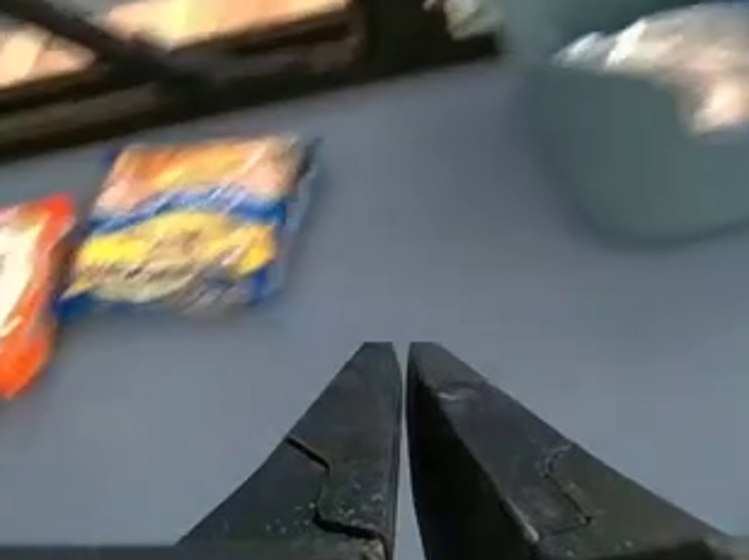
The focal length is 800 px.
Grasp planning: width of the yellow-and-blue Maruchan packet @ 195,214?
Around 12.0 cm.
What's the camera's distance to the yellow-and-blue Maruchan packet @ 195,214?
Around 42.0 cm.
